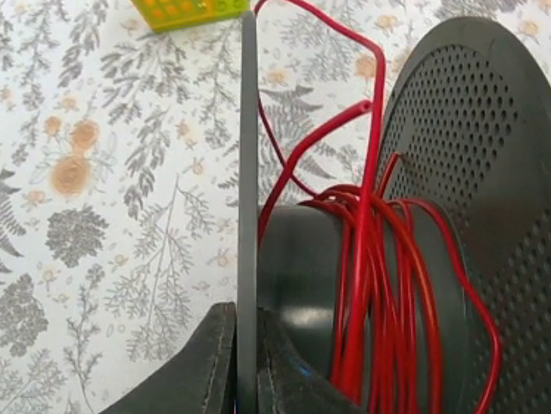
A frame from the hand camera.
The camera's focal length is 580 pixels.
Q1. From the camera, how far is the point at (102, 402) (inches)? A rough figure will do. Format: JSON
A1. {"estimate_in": 19}

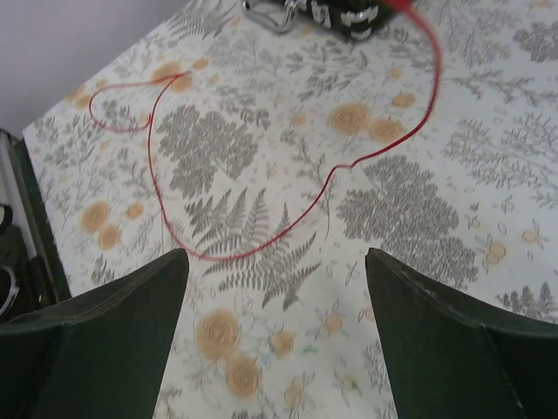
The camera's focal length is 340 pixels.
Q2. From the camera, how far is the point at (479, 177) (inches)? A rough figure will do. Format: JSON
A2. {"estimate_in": 11}

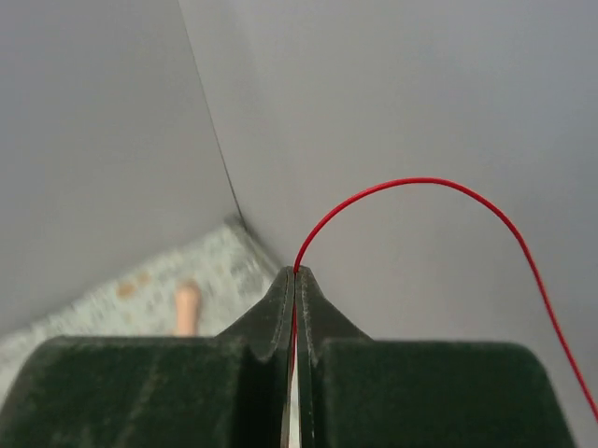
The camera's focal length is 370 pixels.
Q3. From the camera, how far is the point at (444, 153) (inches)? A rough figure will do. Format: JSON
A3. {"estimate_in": 10}

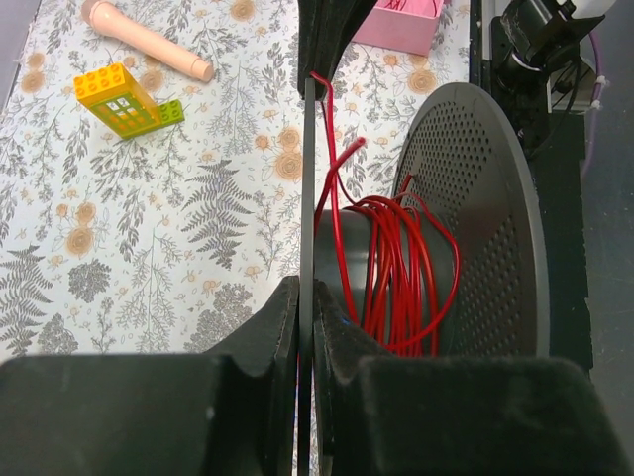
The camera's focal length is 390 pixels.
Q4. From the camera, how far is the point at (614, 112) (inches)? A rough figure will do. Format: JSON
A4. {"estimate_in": 20}

